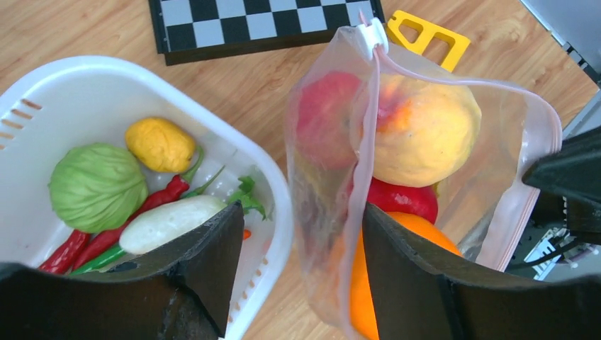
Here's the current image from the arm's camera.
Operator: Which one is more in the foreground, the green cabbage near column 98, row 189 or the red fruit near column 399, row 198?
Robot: red fruit
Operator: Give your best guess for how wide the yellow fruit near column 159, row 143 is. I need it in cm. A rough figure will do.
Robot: 8
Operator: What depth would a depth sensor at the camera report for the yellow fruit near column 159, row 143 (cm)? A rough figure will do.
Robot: 36
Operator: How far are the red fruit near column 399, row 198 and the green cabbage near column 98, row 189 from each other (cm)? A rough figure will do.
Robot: 30
